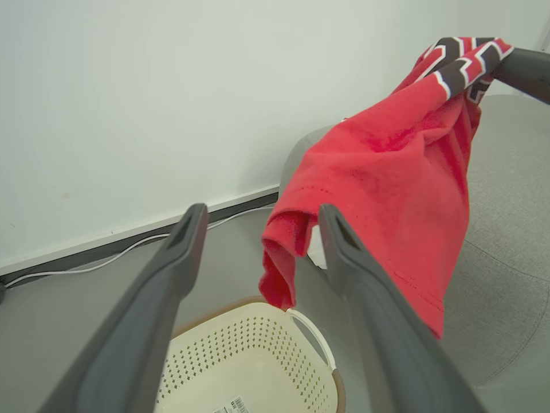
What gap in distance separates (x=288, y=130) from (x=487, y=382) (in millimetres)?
642

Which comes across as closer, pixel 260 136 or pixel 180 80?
pixel 180 80

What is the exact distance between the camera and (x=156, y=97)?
0.52 metres

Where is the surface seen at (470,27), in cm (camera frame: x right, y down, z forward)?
(66.3, -60.7, 94.5)

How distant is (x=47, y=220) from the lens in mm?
517

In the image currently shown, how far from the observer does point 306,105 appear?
0.75m

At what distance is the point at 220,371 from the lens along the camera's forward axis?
0.48 meters

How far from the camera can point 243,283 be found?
24.76 inches

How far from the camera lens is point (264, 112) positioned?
68.9 cm

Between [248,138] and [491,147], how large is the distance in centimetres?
49.7

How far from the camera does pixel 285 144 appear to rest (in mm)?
792

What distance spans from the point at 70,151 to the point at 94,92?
0.393 ft

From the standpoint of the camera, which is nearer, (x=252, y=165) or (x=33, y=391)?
(x=33, y=391)

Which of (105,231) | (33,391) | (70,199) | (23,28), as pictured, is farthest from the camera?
(105,231)

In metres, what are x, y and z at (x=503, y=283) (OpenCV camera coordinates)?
(0.275, 0.092, 0.350)

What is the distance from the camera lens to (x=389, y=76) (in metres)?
0.89

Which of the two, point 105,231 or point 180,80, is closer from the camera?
point 180,80

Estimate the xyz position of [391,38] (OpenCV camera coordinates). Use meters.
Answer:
(0.327, -0.476, 0.787)

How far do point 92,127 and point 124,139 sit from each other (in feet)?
0.20

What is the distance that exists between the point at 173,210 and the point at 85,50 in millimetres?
387

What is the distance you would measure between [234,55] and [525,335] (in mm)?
646

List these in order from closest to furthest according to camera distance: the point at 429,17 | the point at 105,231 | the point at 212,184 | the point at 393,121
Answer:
1. the point at 393,121
2. the point at 105,231
3. the point at 212,184
4. the point at 429,17

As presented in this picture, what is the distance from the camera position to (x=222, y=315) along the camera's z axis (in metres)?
0.43
